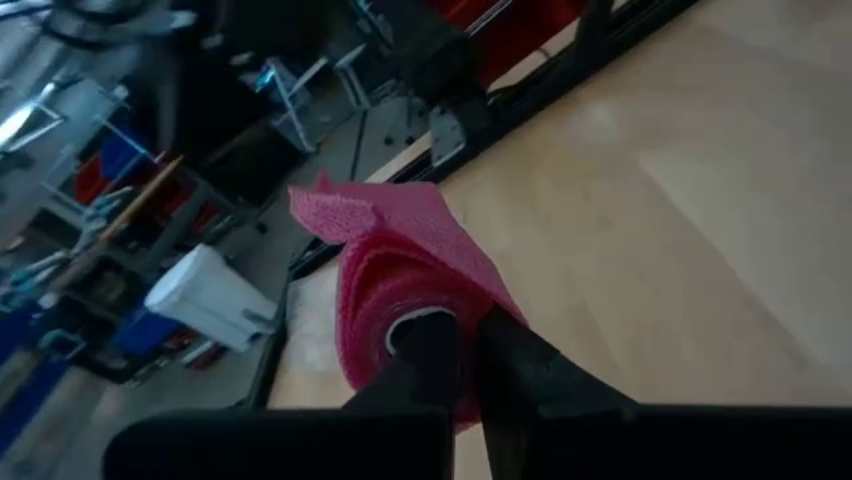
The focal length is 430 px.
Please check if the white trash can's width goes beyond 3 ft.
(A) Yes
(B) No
(B)
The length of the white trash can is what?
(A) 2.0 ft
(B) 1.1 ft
(A)
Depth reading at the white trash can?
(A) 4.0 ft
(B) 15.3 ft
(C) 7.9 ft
(C)
